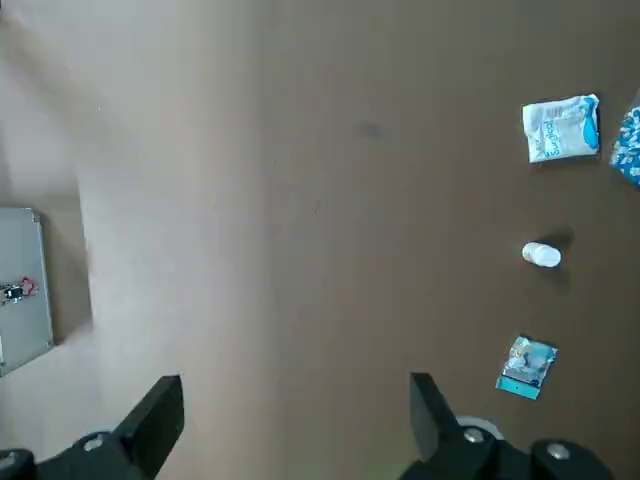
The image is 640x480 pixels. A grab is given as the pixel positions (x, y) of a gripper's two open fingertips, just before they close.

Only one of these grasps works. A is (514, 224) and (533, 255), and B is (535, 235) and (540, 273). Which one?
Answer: B

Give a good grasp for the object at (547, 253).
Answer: [[535, 269], [546, 238]]

